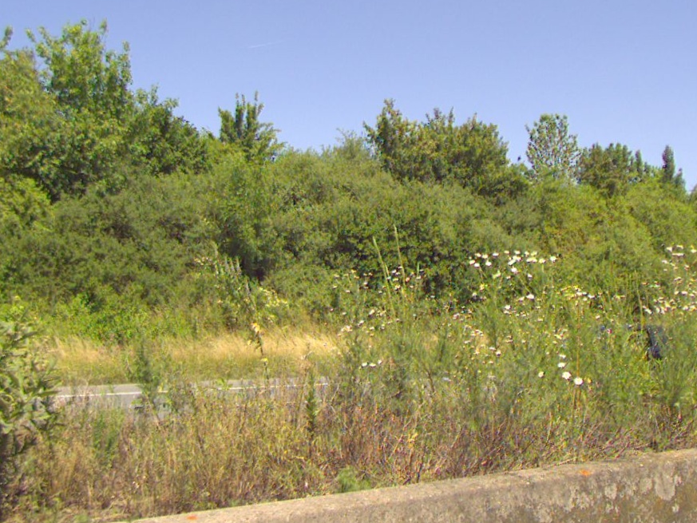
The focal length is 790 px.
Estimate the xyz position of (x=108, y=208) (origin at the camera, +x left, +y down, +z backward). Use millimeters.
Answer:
(8090, -1700, -26120)

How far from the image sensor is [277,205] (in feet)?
103

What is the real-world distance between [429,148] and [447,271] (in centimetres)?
717

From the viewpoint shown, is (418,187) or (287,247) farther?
(418,187)

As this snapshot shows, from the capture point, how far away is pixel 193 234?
1104 inches

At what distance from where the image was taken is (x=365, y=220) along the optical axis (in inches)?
1189

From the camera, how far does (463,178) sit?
1471 inches

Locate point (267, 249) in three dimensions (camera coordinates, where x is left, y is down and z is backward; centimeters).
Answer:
(301, -41, -2877)

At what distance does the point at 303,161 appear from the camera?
33217 millimetres

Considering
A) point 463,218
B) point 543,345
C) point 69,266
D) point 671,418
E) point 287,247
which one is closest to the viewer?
point 671,418

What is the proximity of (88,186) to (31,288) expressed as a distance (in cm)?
482

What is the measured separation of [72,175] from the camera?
26869 millimetres

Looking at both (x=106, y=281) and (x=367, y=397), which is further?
(x=106, y=281)

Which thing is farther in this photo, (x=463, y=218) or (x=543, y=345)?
(x=463, y=218)

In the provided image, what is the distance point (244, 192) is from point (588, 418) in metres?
24.3

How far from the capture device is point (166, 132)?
36358 millimetres

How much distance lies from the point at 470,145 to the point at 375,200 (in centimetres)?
833

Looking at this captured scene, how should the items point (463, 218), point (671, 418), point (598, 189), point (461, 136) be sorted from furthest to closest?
point (598, 189) > point (461, 136) > point (463, 218) > point (671, 418)

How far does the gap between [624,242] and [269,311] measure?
1903 cm

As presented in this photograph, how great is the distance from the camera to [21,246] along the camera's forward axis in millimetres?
23670

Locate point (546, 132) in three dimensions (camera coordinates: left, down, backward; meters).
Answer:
(-13.91, -8.80, -56.76)

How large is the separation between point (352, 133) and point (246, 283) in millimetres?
10723

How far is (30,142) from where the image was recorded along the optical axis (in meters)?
26.2
